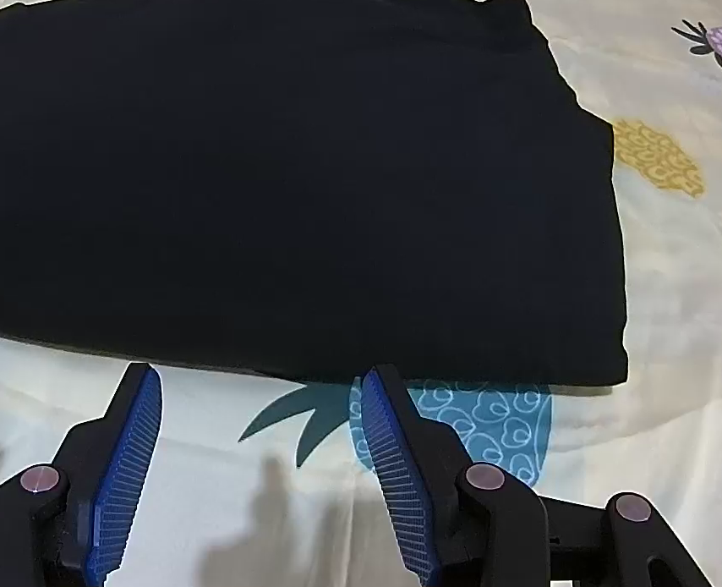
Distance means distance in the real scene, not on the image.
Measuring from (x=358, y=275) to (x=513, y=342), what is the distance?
85 millimetres

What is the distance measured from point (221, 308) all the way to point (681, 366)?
0.880 ft

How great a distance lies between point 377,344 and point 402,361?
0.048 feet

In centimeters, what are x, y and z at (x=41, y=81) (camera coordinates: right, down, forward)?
(-23.9, -16.2, 31.9)

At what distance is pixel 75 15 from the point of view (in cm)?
36.3

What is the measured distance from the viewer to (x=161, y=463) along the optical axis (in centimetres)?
22.4

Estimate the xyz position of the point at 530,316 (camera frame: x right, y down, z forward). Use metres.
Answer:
(0.087, 0.013, 0.257)

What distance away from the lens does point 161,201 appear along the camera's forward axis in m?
0.268

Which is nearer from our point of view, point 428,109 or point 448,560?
point 448,560

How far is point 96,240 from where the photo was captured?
0.247m

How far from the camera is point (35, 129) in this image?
0.297 metres

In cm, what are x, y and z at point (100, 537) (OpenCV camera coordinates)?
(-3.7, 3.8, 6.6)

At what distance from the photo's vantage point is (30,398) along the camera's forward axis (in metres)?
0.230

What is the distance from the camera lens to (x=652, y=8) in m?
0.584

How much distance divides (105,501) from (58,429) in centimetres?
19.2

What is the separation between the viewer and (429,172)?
298 millimetres

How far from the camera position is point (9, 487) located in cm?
6.6

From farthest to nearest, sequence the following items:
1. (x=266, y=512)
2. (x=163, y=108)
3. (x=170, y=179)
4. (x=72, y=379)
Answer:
(x=163, y=108)
(x=170, y=179)
(x=72, y=379)
(x=266, y=512)

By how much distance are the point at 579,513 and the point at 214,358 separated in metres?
0.179

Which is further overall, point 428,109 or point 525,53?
point 525,53

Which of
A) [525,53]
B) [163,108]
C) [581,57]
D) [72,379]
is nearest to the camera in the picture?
[72,379]

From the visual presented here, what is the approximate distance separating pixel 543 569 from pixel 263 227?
228 millimetres

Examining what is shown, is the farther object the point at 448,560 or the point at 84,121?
the point at 84,121
